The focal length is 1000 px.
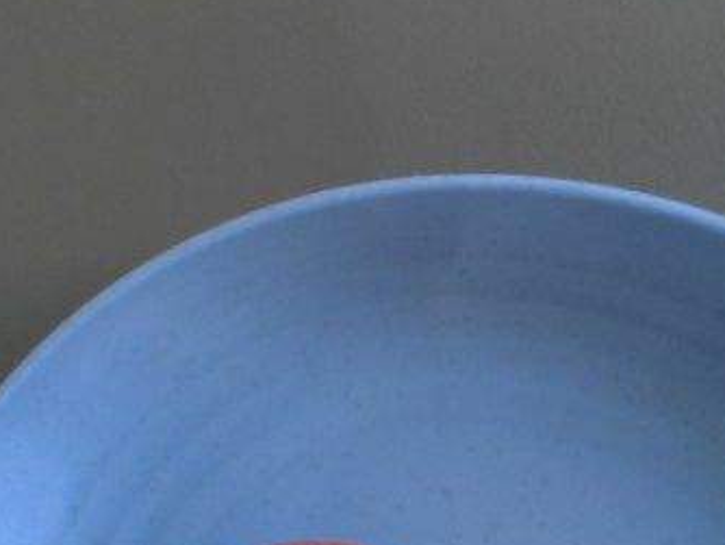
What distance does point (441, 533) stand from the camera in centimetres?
20.0

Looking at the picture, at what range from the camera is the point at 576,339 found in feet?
0.634

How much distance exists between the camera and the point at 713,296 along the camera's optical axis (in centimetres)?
18.3

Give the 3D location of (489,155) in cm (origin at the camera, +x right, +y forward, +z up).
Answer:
(2.5, 20.1, 2.3)

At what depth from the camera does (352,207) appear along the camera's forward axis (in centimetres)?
17.5

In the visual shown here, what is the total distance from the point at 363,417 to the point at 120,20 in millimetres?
97

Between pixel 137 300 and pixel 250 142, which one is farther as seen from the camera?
pixel 250 142

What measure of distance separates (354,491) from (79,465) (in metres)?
0.054

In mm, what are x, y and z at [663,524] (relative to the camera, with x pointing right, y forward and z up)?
(54, 196, -45)

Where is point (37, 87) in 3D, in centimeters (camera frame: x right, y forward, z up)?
(-7.0, 20.9, 4.0)

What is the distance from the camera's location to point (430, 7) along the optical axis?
0.200 m

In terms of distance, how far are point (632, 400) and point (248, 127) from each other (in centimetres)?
9.0

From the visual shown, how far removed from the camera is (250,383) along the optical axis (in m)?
0.196

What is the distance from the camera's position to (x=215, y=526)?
8.04 inches

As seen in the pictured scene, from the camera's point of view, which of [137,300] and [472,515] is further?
[472,515]

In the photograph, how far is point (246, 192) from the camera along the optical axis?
0.206 metres

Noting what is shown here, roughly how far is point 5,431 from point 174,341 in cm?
3.5

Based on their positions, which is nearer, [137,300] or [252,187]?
[137,300]

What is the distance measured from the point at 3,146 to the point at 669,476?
0.489 ft

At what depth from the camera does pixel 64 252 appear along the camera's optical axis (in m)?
0.211

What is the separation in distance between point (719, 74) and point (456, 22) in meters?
0.050
